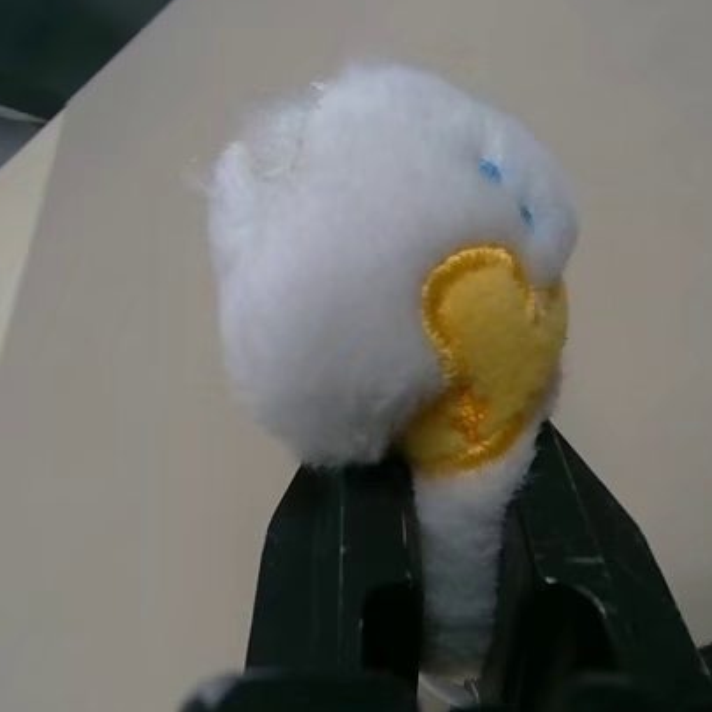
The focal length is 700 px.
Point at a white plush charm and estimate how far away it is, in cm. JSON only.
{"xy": [394, 222], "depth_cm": 6.4}
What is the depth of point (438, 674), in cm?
7.1
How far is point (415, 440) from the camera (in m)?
0.067
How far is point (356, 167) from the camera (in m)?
0.066
